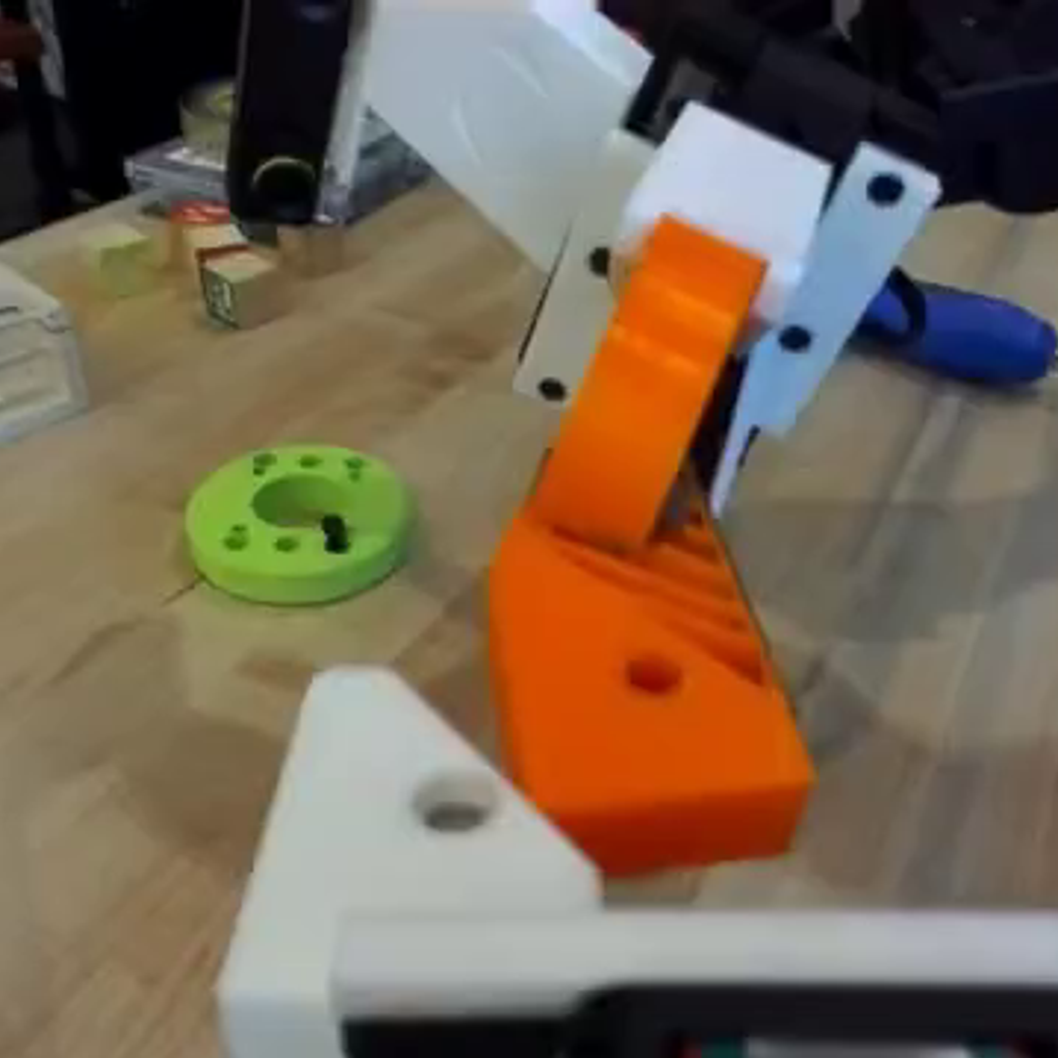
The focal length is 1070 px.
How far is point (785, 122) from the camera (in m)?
0.22
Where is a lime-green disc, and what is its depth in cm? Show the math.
Pixel: (302, 505)
Edge pixels: (187, 524), (408, 524)
Span in the image = 408 - 187 = 221 px
Real span ≈ 8.6 cm
Depth = focal length · real span / span in the image = 1070 · 8.6 / 221 = 41.6 cm
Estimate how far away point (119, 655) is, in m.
0.39
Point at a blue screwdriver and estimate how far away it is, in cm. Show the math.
Pixel: (950, 328)
Edge pixels: (967, 381), (990, 299)
Span in the image = √((990 - 967)² + (381 - 299)²) = 85 px
Real span ≈ 4.5 cm
Depth = focal length · real span / span in the image = 1070 · 4.5 / 85 = 56.6 cm
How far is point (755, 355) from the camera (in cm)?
24.9
